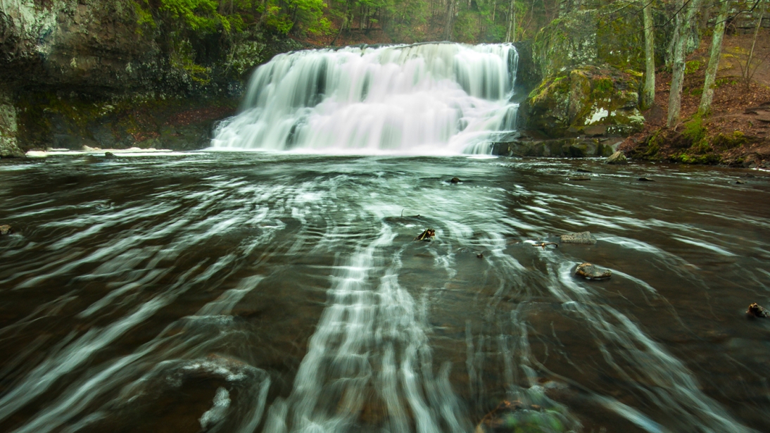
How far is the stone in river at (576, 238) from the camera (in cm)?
432.4
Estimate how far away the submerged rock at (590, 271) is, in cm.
328.1
